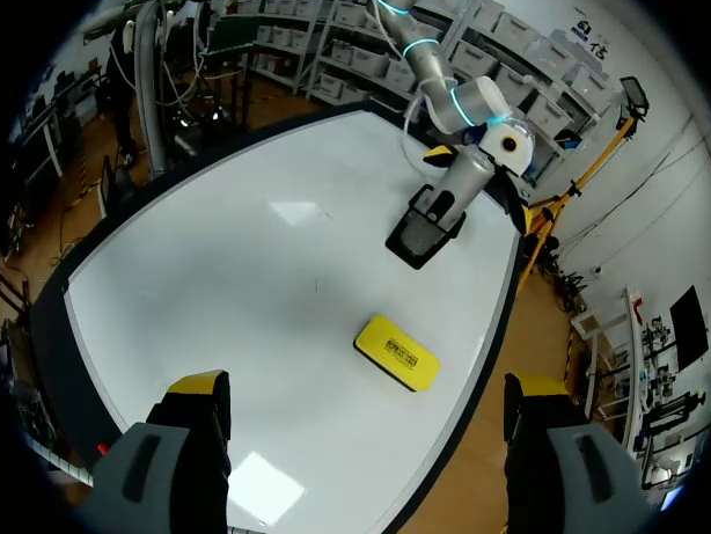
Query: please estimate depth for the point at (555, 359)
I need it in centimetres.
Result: 138.1
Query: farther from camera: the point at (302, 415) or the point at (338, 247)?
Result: point at (338, 247)
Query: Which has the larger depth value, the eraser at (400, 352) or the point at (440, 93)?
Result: point at (440, 93)
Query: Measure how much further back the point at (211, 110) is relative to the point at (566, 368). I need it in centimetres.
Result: 21.1
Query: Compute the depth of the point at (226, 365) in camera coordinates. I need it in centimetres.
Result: 23.8
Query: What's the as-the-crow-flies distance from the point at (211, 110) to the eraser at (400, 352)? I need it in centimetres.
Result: 240.0
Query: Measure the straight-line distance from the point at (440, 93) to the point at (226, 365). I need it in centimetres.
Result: 56.3
